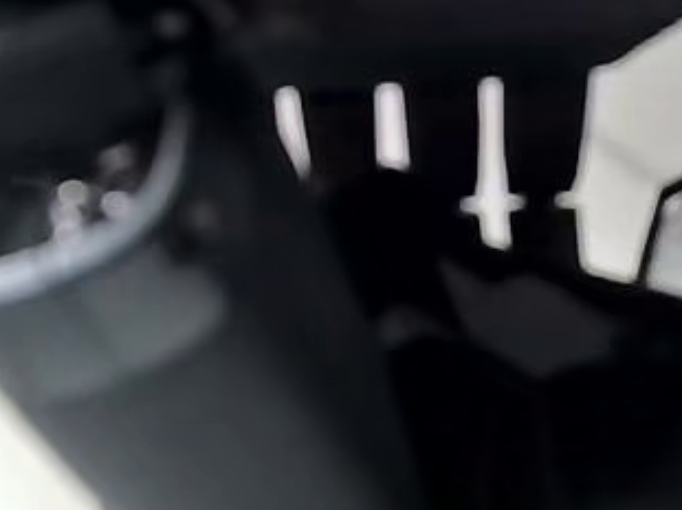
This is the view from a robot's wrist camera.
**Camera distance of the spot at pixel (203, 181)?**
Around 6.7 cm.

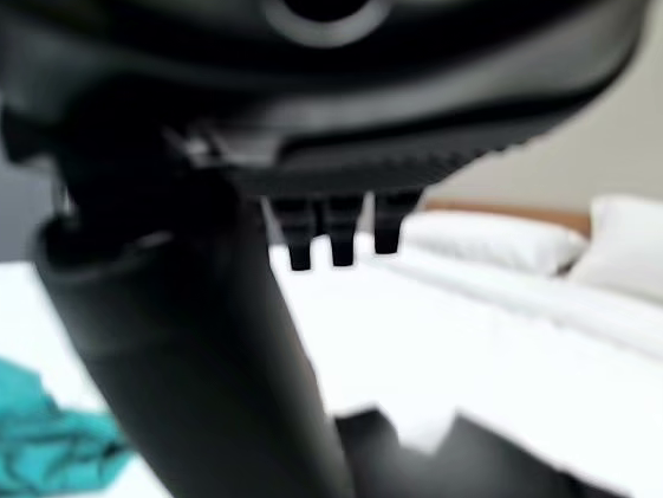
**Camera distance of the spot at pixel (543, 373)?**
Around 46.1 cm.

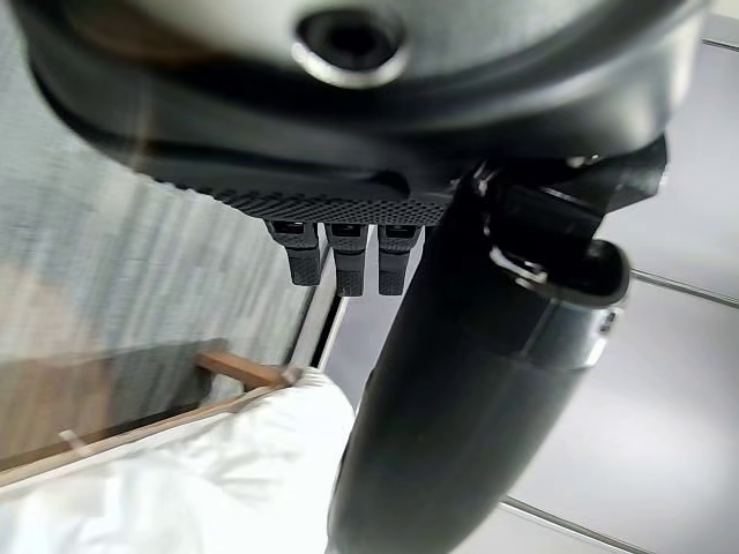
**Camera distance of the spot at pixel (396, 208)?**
Around 8.8 cm.

